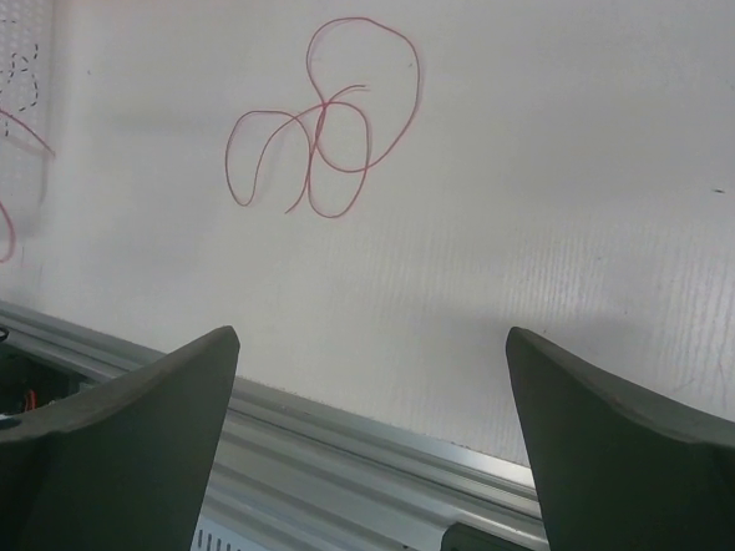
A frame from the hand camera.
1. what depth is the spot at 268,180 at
approx. 41.3 cm
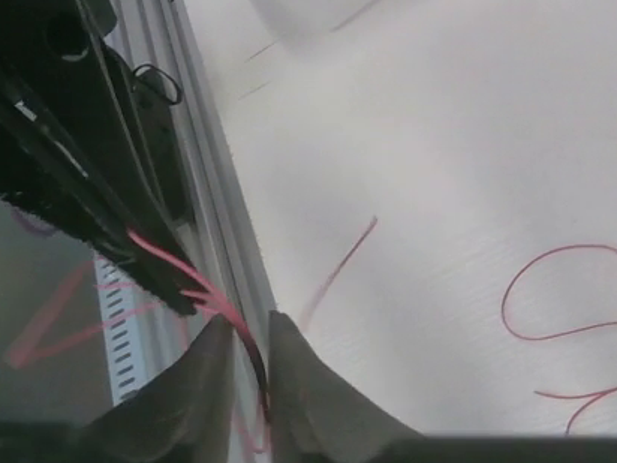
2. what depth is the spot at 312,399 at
approx. 9.0 cm
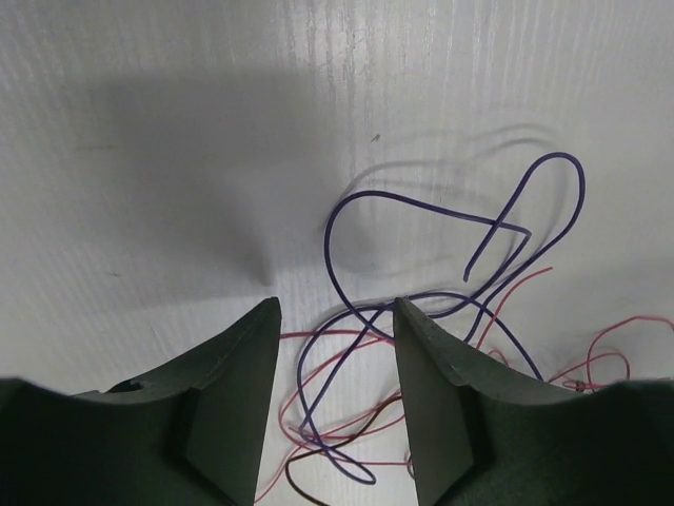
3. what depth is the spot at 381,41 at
approx. 11.6 cm
